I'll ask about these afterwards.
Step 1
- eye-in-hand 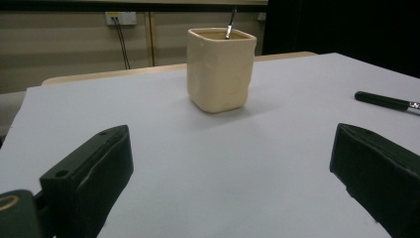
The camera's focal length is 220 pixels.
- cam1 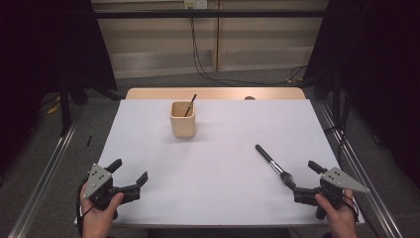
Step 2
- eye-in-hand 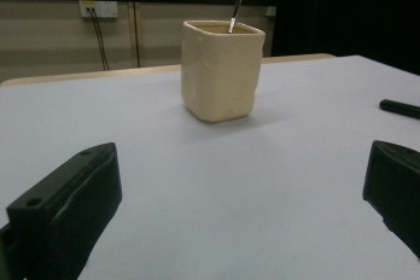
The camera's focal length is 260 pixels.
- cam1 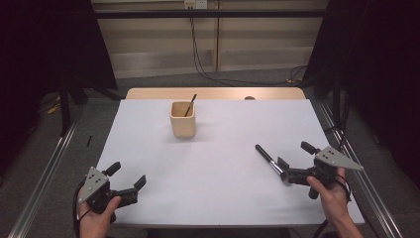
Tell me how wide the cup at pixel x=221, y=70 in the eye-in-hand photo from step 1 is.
95 mm.
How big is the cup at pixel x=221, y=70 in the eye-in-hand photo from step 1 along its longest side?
133 mm.
